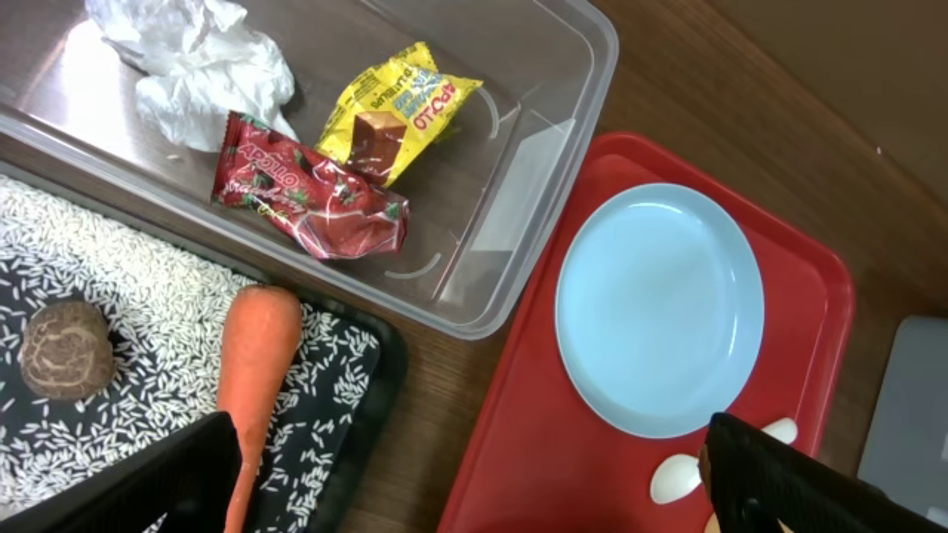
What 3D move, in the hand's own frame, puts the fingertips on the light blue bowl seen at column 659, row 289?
Right: 14.3 centimeters / down: 10.6 centimeters / forward: 25.5 centimeters.

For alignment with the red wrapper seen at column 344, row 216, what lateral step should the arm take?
Left: 7.0 centimeters.

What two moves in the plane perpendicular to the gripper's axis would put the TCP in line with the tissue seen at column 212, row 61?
Left: 13.6 centimeters / up: 6.0 centimeters.

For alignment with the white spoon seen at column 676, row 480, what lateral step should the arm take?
Right: 15.1 centimeters.

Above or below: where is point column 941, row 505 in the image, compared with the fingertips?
Below.

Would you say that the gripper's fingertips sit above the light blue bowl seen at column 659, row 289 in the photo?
No.

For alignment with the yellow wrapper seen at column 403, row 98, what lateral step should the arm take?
Left: 4.1 centimeters.

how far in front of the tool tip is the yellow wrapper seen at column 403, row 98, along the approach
22.1 centimeters.

